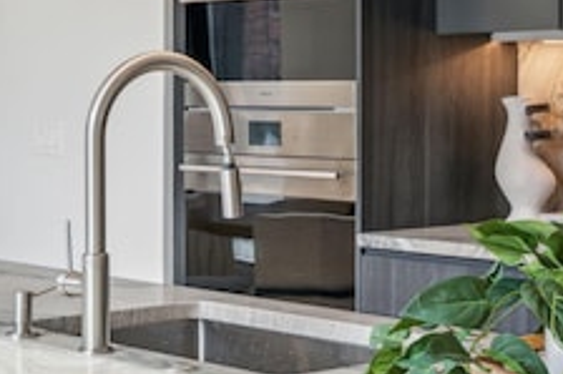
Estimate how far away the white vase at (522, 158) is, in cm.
410.9
